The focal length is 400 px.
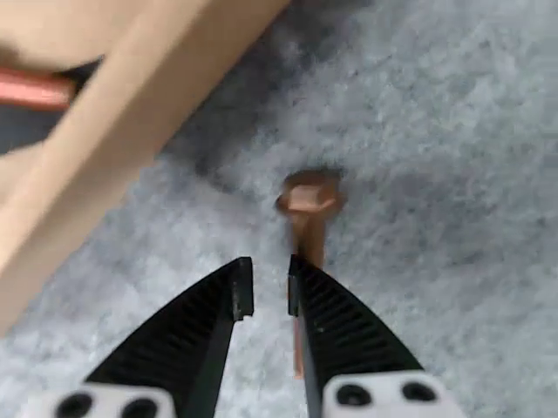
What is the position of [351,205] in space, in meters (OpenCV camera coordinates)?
(0.027, 0.000, 0.127)

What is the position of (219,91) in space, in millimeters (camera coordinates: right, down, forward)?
(-15, -34, 120)

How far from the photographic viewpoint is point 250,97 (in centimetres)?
11.8

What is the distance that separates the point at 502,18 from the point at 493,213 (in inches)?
2.18

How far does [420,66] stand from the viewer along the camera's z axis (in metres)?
0.111

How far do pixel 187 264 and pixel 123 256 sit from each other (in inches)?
0.97

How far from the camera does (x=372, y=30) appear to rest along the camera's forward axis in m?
0.109

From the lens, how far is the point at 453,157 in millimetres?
118

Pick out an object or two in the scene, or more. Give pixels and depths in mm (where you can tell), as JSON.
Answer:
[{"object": "cardboard box", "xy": [132, 122]}, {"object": "table", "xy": [453, 131], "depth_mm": 116}]

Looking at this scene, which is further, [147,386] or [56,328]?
[56,328]

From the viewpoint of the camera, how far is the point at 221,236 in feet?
0.448

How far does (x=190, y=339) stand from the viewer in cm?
9.5

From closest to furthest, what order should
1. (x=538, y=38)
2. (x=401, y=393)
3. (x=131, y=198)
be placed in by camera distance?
(x=401, y=393) < (x=538, y=38) < (x=131, y=198)

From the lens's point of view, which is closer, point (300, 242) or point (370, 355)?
point (370, 355)

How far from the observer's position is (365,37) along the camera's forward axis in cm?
11.0

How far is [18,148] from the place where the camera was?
0.441ft

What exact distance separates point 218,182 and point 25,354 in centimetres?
11.5
